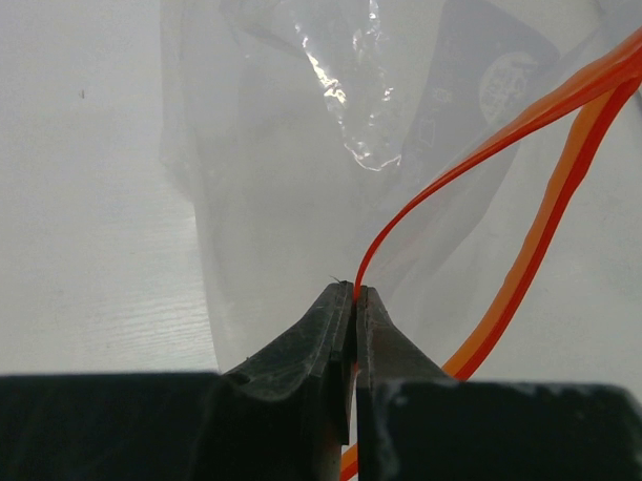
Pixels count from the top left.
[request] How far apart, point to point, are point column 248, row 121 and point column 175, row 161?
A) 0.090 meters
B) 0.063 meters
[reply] B
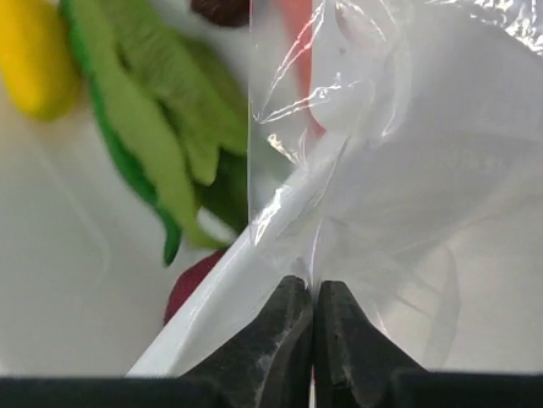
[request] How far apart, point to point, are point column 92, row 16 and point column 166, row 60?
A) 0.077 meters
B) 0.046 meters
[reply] A
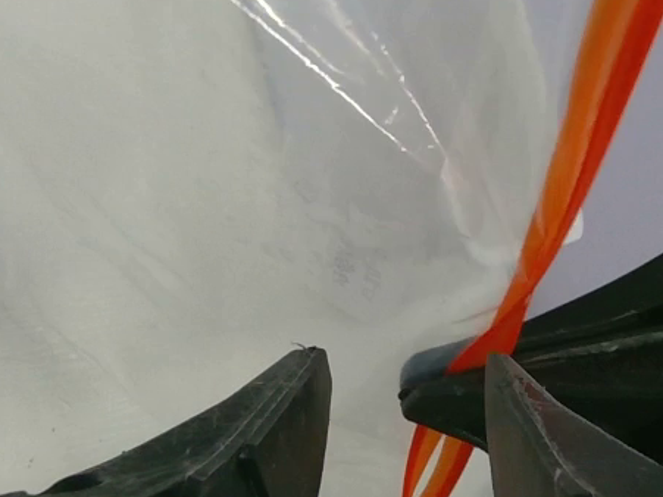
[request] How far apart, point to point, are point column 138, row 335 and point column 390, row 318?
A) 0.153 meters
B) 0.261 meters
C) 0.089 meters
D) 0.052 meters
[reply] B
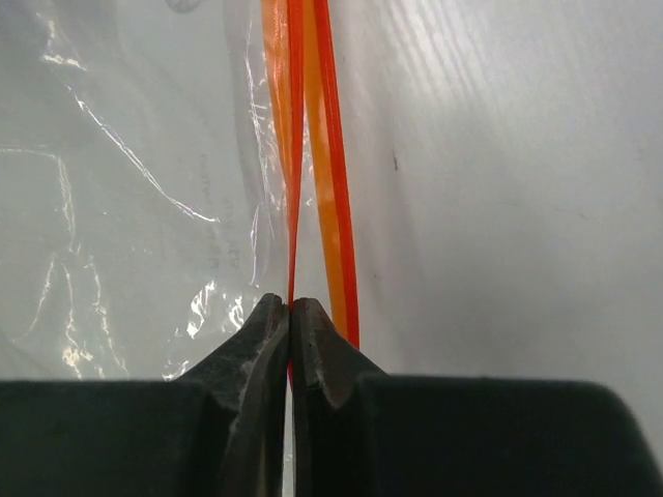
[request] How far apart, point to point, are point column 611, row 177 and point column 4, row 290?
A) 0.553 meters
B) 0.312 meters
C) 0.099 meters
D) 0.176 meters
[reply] B
